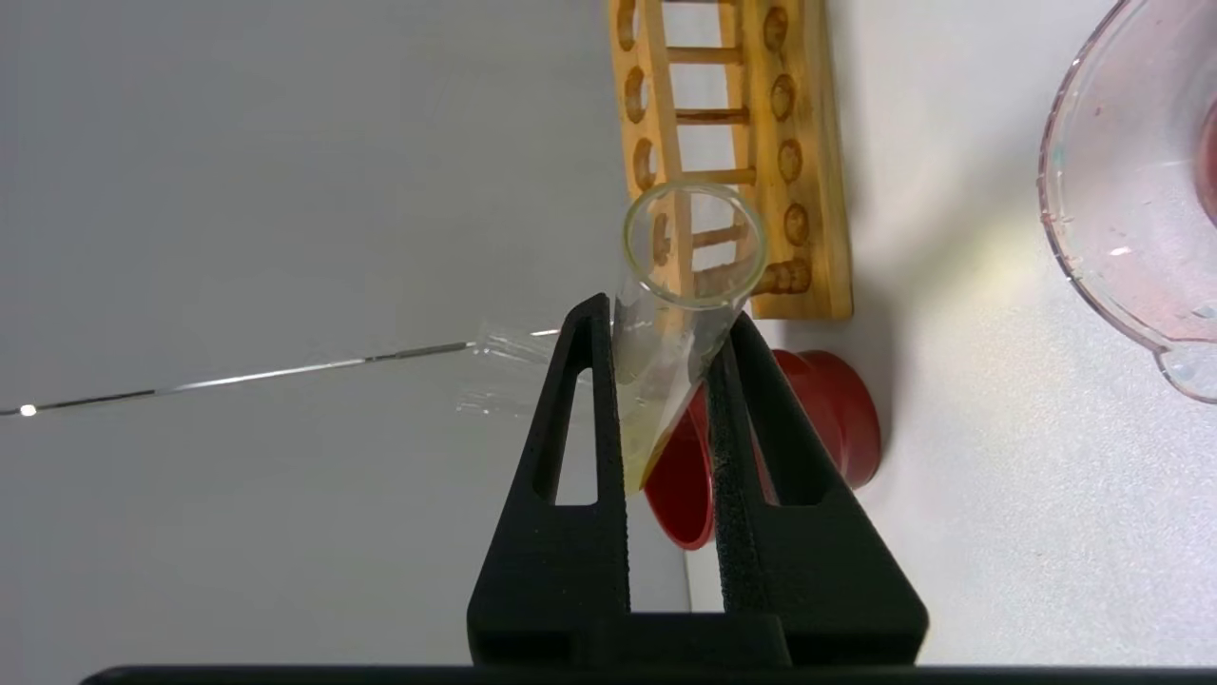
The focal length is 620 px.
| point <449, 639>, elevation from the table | 19.3cm |
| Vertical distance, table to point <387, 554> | 22.5cm |
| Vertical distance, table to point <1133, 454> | 0.0cm |
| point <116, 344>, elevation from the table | 35.7cm |
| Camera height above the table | 19.9cm |
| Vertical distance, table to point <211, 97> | 28.2cm |
